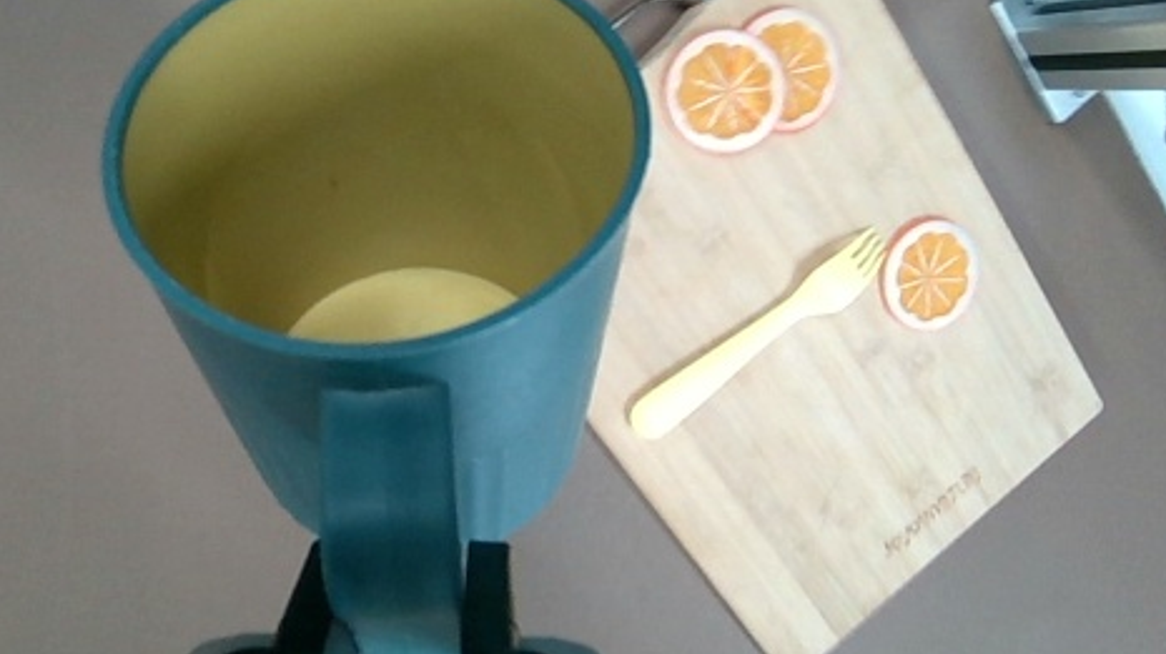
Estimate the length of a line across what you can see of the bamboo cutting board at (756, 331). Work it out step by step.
Actual span ≈ 23.7 cm
Edges: (608, 445), (971, 168)
Span in pixels = √((971 - 608)² + (445 - 168)²) = 457 px
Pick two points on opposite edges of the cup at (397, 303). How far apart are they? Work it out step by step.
Actual span ≈ 7.0 cm
Edges: (220, 403), (644, 165)
Span in pixels = √((644 - 220)² + (403 - 165)²) = 486 px
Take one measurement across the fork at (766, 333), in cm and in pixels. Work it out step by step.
Actual span ≈ 15.9 cm
Edges: (635, 431), (884, 246)
Span in pixels = √((884 - 635)² + (431 - 246)²) = 310 px
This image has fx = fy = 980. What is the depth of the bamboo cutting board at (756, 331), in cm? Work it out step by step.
Distance = focal length × actual span / span in pixels = 980 × 23.7 / 457 = 50.8 cm
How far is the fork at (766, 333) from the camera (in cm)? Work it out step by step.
Distance = focal length × actual span / span in pixels = 980 × 15.9 / 310 = 50.3 cm
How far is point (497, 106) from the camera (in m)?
0.171
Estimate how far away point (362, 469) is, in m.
0.118
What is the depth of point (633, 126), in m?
0.136
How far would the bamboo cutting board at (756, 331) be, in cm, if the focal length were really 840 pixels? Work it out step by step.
Distance = focal length × actual span / span in pixels = 840 × 23.7 / 457 = 43.6 cm
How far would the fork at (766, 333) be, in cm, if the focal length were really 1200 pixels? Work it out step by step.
Distance = focal length × actual span / span in pixels = 1200 × 15.9 / 310 = 61.5 cm
